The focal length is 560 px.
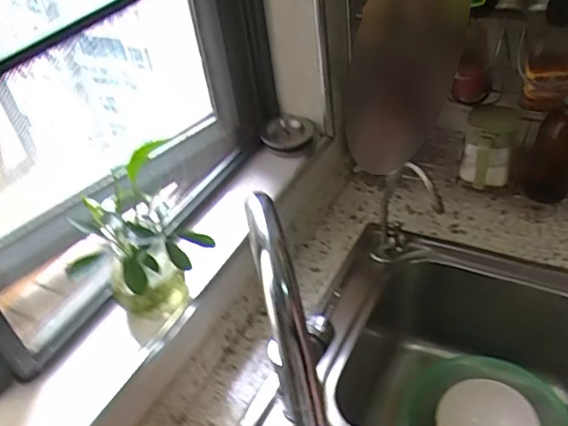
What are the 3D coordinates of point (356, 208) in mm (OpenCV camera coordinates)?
(120, -8, 929)

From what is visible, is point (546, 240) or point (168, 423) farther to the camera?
point (546, 240)

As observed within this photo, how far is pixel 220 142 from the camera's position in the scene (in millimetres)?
969

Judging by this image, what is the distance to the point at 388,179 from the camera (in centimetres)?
92.2

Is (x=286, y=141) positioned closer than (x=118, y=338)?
No

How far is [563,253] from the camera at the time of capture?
800 millimetres

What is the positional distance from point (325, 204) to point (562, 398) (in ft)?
1.481

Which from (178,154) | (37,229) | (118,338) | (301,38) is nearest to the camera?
(118,338)

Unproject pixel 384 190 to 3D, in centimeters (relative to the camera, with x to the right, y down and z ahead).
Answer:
(16.6, -3.7, 92.9)

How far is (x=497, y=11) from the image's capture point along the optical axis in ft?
2.461

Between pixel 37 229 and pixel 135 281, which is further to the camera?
pixel 37 229

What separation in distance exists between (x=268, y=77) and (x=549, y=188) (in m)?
0.472

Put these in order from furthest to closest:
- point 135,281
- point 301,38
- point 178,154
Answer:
1. point 178,154
2. point 301,38
3. point 135,281

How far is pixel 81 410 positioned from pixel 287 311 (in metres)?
0.347

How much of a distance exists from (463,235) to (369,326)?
22.6 centimetres

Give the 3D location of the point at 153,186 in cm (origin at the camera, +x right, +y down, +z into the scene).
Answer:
(-25.9, -5.4, 111.5)

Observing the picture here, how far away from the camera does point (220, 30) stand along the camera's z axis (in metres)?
0.813

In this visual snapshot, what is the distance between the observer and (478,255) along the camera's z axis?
81.3 cm

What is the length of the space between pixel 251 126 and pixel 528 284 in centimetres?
47.3

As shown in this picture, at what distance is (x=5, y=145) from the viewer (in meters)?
2.384

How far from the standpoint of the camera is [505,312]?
0.848 metres

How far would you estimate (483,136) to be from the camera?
33.02 inches

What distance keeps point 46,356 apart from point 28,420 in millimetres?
76
